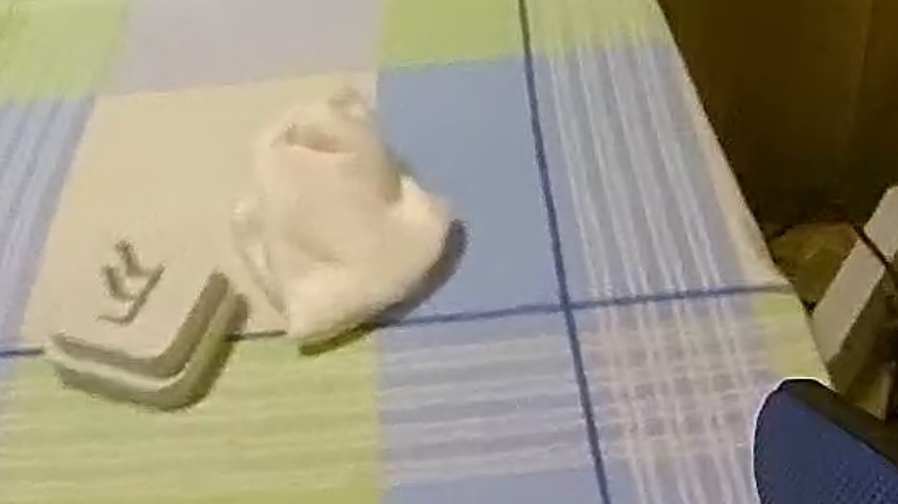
Can you tell whether the cloth is broader than 3 cm? yes
What is the distance between the cloth @ (344,221) and the case @ (140,319), measured point to point? 8.9 cm
What's the distance to the cloth from the camera position? 48.1 cm
